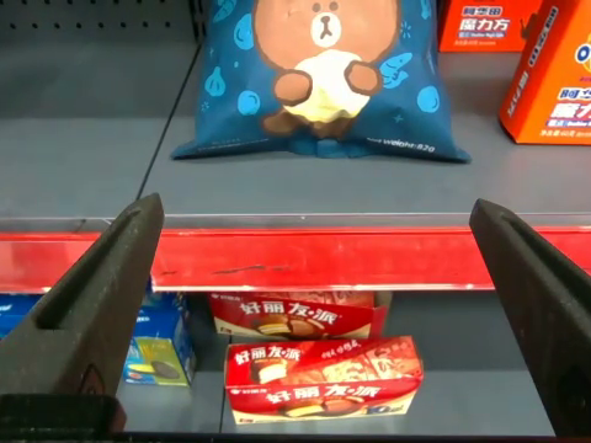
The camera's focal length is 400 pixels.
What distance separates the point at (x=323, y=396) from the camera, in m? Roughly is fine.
Roughly 0.50 m.

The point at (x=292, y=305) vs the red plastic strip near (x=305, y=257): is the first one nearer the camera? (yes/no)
no

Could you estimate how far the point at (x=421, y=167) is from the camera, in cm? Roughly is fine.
28 cm, roughly.

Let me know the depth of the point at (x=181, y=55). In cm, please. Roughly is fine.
Estimated at 42 cm.

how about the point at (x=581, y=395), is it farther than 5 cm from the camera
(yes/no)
yes

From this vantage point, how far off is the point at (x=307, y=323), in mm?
590 mm from the camera.

